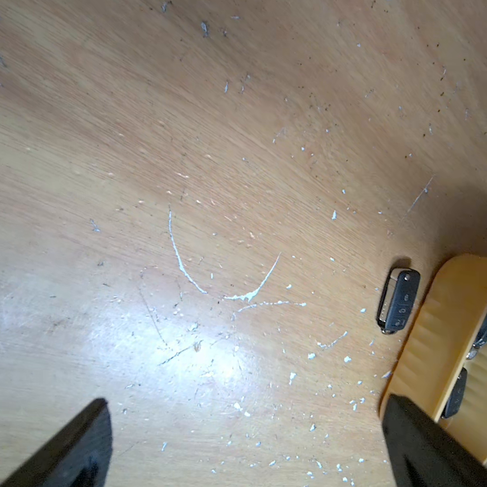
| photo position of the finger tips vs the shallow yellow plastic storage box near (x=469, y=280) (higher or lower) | lower |
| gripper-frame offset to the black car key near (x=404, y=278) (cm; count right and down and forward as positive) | (16.2, 7.9, 19.2) |
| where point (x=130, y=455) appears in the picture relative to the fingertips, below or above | below |
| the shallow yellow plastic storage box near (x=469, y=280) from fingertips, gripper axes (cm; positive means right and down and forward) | (23.6, 8.7, 20.0) |
